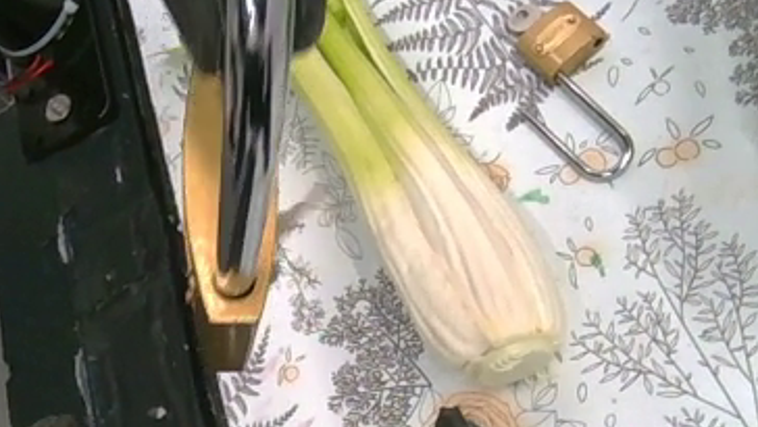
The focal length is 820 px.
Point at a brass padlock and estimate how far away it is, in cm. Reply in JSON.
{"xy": [565, 38], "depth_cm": 35.5}
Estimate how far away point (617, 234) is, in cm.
33.5
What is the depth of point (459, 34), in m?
0.396
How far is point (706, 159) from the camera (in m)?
0.326
